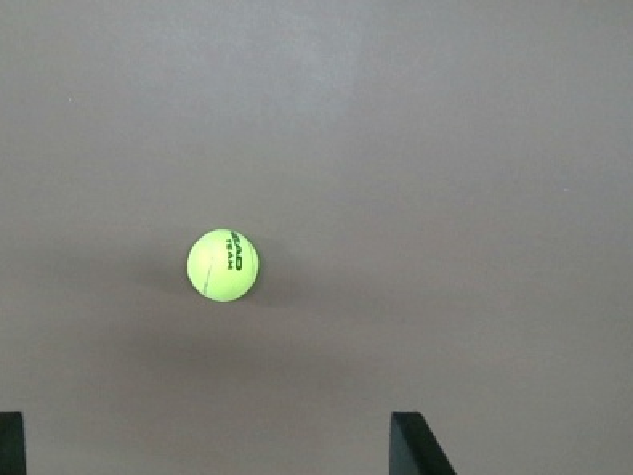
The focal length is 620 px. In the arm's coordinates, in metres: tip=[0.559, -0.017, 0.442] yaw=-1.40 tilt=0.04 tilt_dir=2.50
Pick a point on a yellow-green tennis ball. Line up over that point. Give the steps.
Yellow-green tennis ball: pixel (223, 259)
Going straight down, the gripper lands at: (250, 198)
Error right in the image ~ -0.023 m
Error up in the image ~ -0.046 m
Image right, in the arm's axes = (cos(yaw), sin(yaw)) = (cos(-1.40), sin(-1.40)) = (0.170, -0.985)
Image up, in the arm's axes = (-sin(yaw), cos(yaw)) = (0.985, 0.170)
Move = error right * image right + error up * image up = -0.023 * (0.170, -0.985) + (-0.046) * (0.985, 0.170) = (-0.049, 0.015) m
Goal = tip + move = (0.559, -0.017) + (-0.049, 0.015) = (0.510, -0.002) m
Distance to move = sqrt((-0.049)**2 + 0.015**2) = 0.051 m
Lined up before the move (within 0.02 m)? 0.051 >= 0.02, so no
